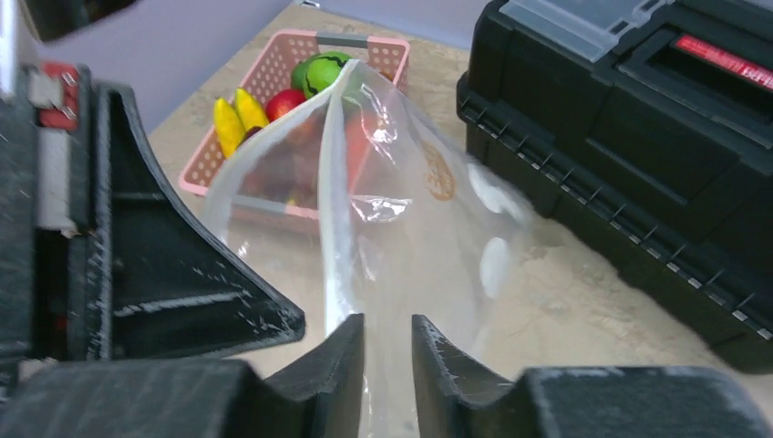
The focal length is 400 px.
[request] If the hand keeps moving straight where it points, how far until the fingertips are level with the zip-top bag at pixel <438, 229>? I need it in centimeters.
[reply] 25.6 cm.
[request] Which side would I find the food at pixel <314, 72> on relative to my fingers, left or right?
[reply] Left.
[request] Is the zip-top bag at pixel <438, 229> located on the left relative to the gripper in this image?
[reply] No.
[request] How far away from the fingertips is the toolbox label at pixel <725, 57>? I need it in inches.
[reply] 13.8 in.
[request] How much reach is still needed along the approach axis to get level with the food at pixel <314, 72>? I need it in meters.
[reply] 0.397 m.
